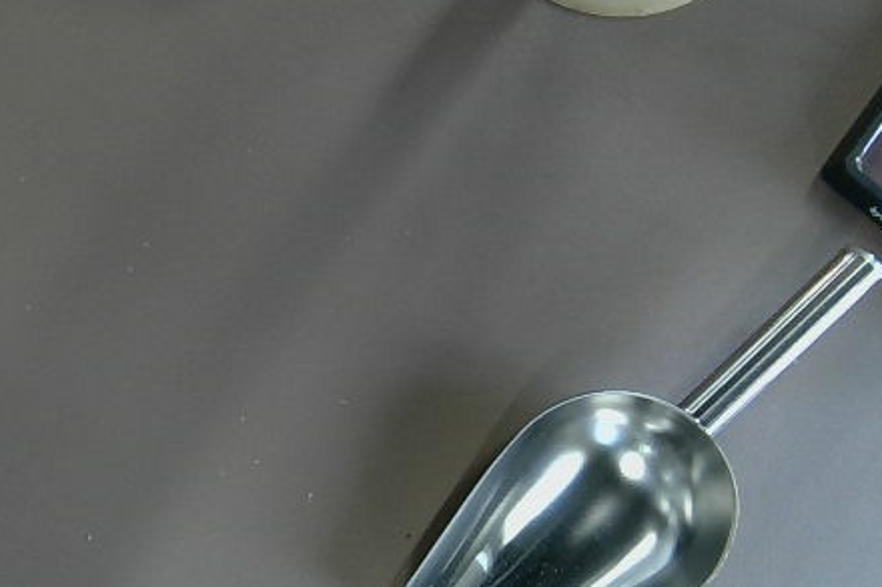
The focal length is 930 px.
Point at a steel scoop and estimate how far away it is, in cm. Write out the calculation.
Position in the image: (596, 523)
Opposite edges: (586, 395), (731, 540)
Apparent size = √((731 - 586)² + (540 - 395)²) = 205 px
True size ≈ 8.1 cm
Distance = focal length × true size / apparent size = 930 × 8.1 / 205 = 36.7 cm
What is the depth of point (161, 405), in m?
0.387
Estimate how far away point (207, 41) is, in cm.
38.9
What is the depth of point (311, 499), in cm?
39.3
